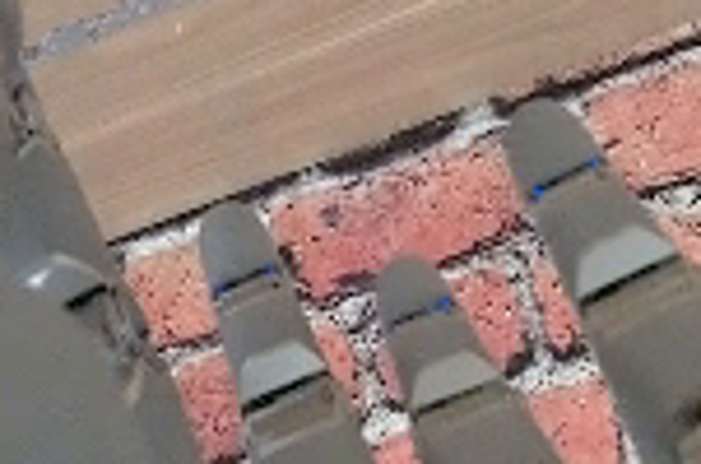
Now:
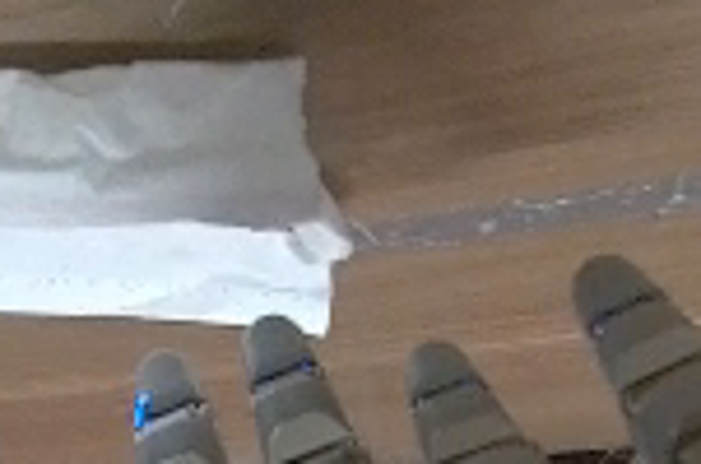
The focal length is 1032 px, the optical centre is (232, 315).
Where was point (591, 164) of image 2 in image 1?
out of view
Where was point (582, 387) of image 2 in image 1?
[407, 63]
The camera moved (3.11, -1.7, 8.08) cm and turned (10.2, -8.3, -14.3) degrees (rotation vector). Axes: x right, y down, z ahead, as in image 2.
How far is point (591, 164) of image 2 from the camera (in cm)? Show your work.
In image 1: out of view, so can't triangulate
Depth by eye ≈ 23.7 cm
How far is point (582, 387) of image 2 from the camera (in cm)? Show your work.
In image 1: (407, 63)
Lens distortion: small, but non-square pixels can throw off triangulation
Depth by eye ≈ 40.3 cm
